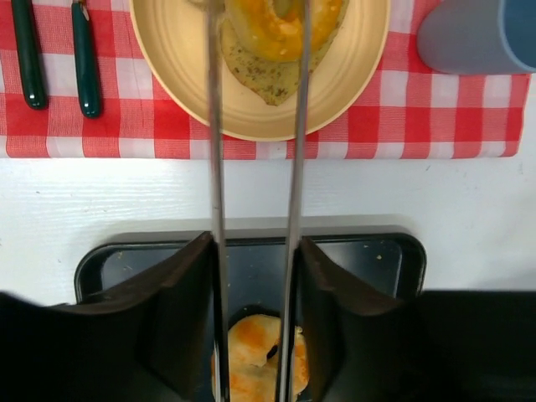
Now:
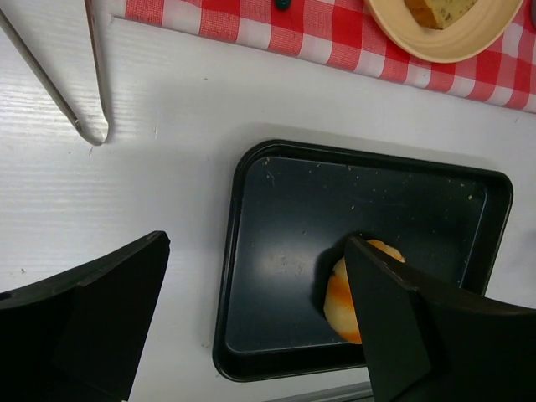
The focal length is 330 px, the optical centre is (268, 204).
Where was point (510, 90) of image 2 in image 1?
[400, 144]
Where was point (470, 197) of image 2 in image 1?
[379, 257]
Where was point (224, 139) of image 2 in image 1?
[71, 242]
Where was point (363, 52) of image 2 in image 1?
[192, 141]
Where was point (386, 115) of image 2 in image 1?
[248, 191]
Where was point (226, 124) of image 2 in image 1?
[69, 228]
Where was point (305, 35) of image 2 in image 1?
[120, 139]
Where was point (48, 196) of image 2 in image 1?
out of view
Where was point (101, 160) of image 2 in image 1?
out of view
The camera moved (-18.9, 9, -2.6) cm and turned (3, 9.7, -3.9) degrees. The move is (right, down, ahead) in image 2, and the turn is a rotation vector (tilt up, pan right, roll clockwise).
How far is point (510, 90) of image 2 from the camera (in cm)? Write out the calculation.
Same point in image 1: (400, 144)
Lens distortion: small
Corrected for the turn = (400, 144) rotated by (-3, -9.7, 3.9) degrees = (341, 171)
Parallax in x = 341 - 510 = -169 px
Pixels from centre = 341 - 268 = 73 px
Depth = (focal length * move right - pixels from centre * move ahead) / parallax = (330 * (-18.9) - 73 * (-2.6)) / (-169) = (-6237 - (-189.8)) / (-169) = -6047.2 / (-169) = 35.8 cm
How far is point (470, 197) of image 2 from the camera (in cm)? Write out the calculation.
Same point in image 1: (379, 257)
Lens distortion: small
Corrected for the turn = (379, 257) rotated by (-3, -9.7, 3.9) degrees = (316, 278)
Parallax in x = 316 - 470 = -154 px
Pixels from centre = 316 - 268 = 48 px
Depth = (focal length * move right - pixels from centre * move ahead) / parallax = (330 * (-18.9) - 48 * (-2.6)) / (-154) = (-6237 - (-124.8)) / (-154) = -6112.2 / (-154) = 39.7 cm
